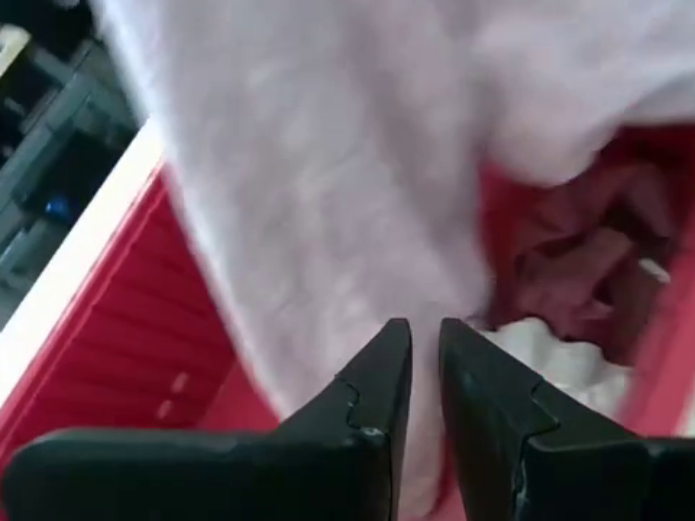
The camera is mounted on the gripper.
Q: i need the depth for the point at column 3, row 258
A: Its depth is about 2.539 m.
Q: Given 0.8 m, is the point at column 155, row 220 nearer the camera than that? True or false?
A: true
